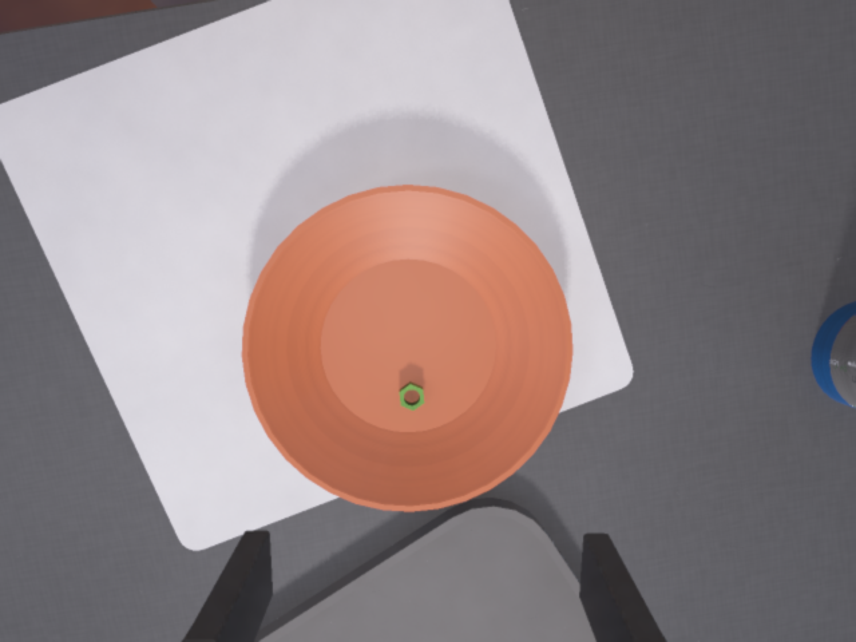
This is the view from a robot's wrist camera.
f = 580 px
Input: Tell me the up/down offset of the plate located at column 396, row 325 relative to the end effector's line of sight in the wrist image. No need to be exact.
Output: up by 4 cm
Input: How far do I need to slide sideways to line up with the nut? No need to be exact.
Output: left by 1 cm
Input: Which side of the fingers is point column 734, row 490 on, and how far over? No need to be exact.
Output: right by 18 cm
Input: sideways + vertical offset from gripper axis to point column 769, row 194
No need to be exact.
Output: right by 19 cm and up by 10 cm
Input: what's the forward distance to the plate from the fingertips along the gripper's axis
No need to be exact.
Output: 16 cm
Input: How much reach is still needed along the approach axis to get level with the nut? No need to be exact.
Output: 15 cm
